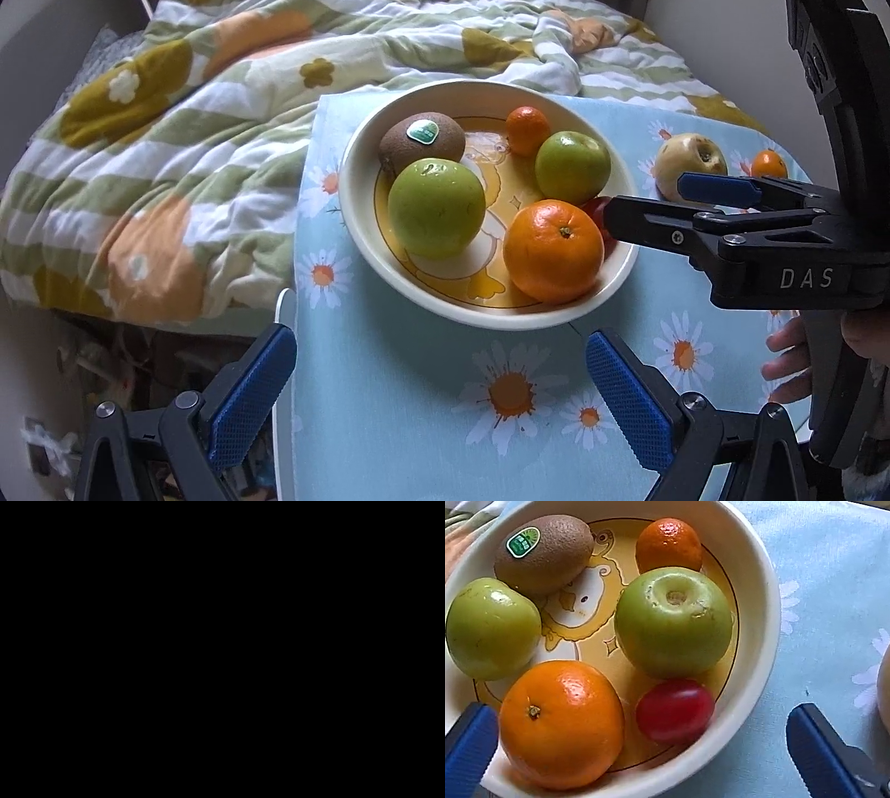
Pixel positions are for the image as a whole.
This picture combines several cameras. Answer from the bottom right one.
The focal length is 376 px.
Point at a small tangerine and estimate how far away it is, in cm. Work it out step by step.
Position in the image: (669, 545)
Opposite edges: (636, 546), (701, 543)
Apparent size = √((701 − 636)² + (546 − 543)²) = 65 px
Physical size ≈ 3.4 cm
Distance = focal length × physical size ÷ apparent size = 376 × 3.4 ÷ 65 = 19.7 cm
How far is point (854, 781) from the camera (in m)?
0.069
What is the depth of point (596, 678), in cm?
15.6
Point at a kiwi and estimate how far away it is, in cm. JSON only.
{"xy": [544, 554], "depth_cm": 20.6}
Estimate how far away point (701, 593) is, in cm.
15.4
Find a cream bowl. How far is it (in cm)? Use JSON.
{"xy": [761, 562], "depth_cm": 17.2}
